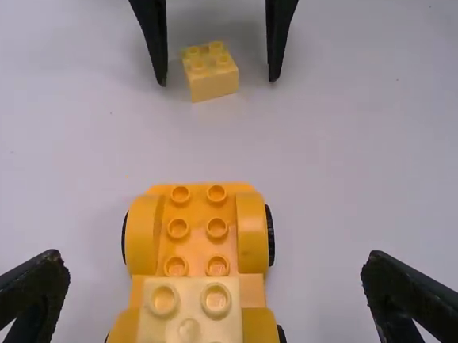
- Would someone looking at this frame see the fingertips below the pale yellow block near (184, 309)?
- No.
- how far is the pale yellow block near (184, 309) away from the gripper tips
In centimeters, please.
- 1.6 cm.
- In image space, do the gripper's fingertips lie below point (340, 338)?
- No.
